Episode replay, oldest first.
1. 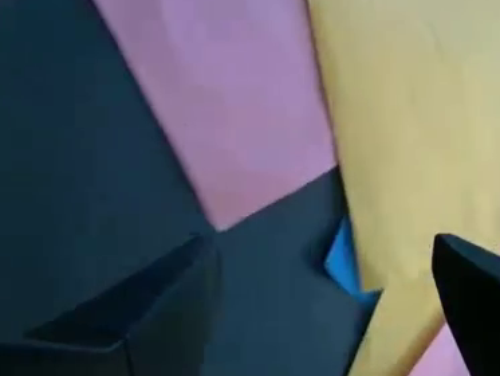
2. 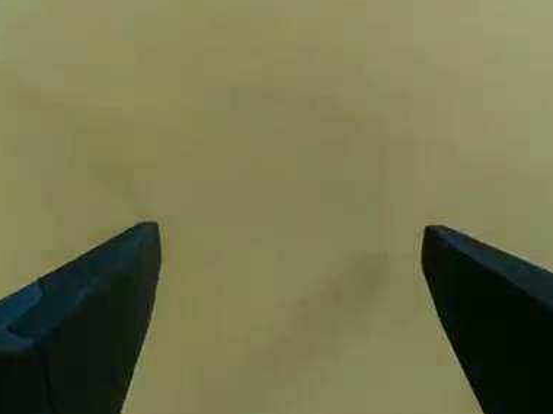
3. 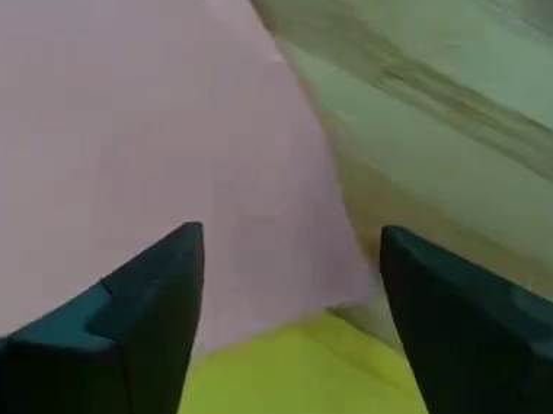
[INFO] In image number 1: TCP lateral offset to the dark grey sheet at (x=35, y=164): Left by 3.7 inches.
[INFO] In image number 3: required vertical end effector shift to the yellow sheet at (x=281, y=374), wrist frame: Down by 1.9 inches.
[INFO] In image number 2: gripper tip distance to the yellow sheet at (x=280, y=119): 1.2 inches.
